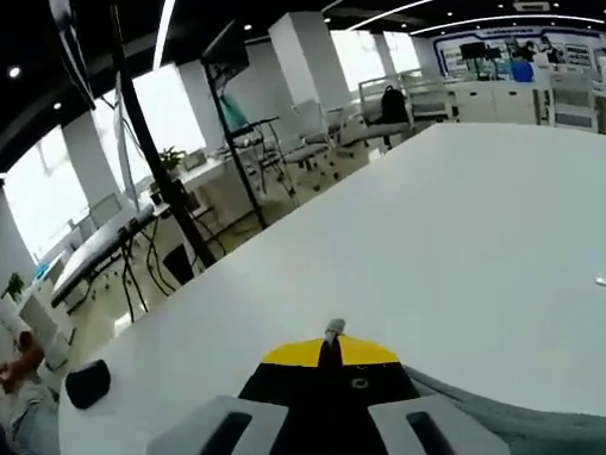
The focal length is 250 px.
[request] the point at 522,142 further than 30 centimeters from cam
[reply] yes
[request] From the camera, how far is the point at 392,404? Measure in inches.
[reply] 2.2 inches
